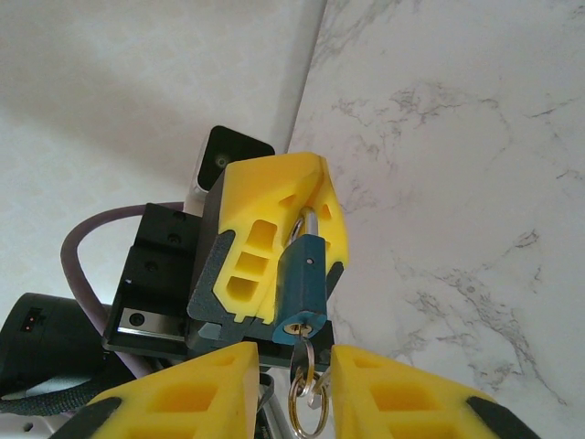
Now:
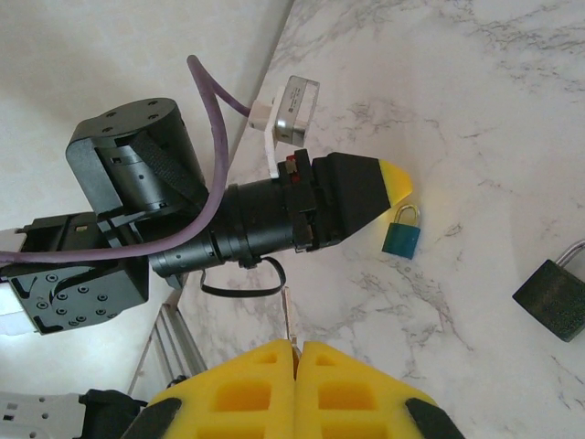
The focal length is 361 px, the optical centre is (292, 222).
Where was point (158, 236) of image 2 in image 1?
moved
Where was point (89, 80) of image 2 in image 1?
[140, 110]
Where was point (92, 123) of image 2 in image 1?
moved
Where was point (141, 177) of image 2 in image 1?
moved
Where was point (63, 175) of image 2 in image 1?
[128, 202]
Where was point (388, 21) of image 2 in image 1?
out of view
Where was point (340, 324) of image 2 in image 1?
[397, 352]
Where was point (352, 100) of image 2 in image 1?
[394, 87]
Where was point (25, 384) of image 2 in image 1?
hidden
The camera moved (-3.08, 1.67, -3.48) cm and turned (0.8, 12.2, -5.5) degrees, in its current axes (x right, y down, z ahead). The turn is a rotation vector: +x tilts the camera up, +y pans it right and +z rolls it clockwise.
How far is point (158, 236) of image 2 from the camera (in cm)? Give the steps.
Same point in image 1: it moved, so can't triangulate
Estimated depth ≈ 23.7 cm
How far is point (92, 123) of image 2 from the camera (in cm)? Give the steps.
Same point in image 1: it moved, so can't triangulate
Estimated depth ≈ 21.9 cm
